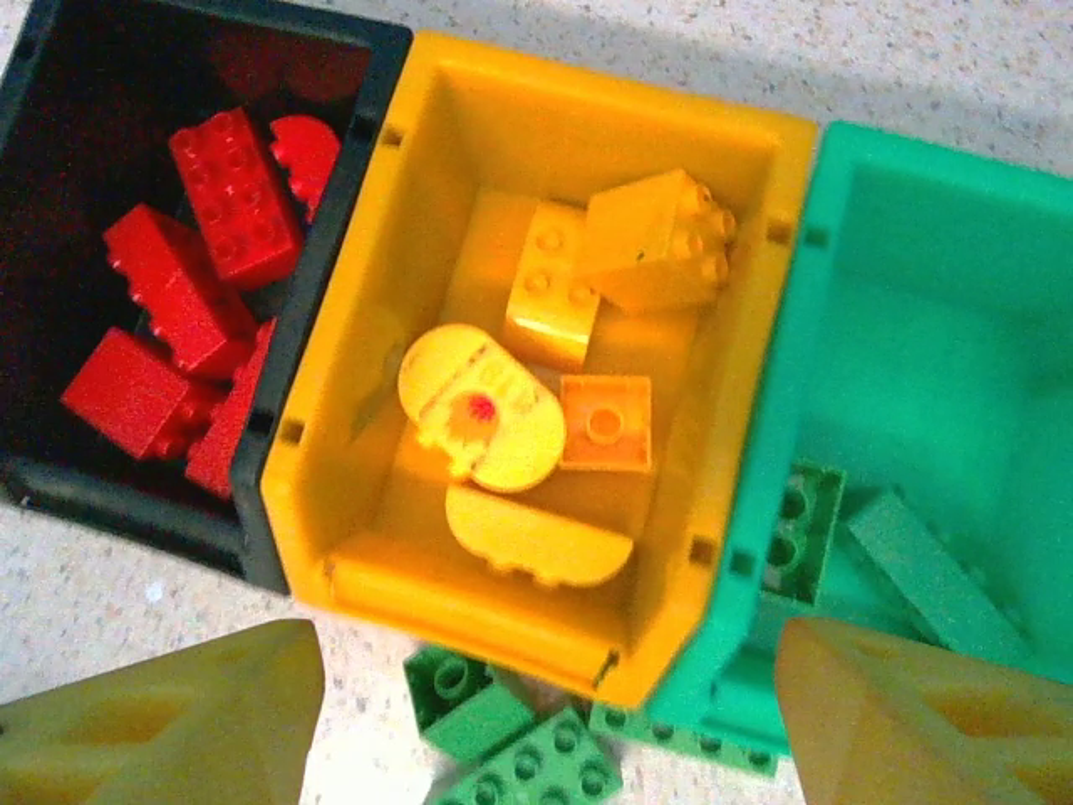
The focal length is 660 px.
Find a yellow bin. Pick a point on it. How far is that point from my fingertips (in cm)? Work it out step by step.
Where the fingertips would meet: at (548, 653), depth ≈ 9.3 cm
Yellow bin: at (493, 133), depth ≈ 21.7 cm
Ahead = object depth - fingertip depth = 21.7 - 9.3 = 12.4 cm
Right of the fingertips ≈ -1.6 cm
Down from the fingertips ≈ -12.6 cm
Distance = √(ahead² + right² + down²) = √(12.4² + (-1.6)² + (-12.6)²) = 17.8 cm
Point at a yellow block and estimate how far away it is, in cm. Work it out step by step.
Pixel: (658, 233)
Opposite edges: (648, 178), (664, 310)
Size in pixels = √((664 - 648)² + (310 - 178)²) = 133 px
True size ≈ 4.5 cm
Distance from the camera = focal length · true size / size in pixels = 660 · 4.5 / 133 = 22.3 cm
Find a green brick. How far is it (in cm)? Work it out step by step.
Pixel: (624, 725)
Opposite edges: (591, 716), (777, 762)
Size in pixels = √((777 - 591)² + (762 - 716)²) = 192 px
True size ≈ 6.2 cm
Distance from the camera = focal length · true size / size in pixels = 660 · 6.2 / 192 = 21.3 cm
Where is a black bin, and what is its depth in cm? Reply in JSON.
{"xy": [106, 76], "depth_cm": 22.3}
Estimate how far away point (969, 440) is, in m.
0.239
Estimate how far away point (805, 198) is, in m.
0.179
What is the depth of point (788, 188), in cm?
17.9
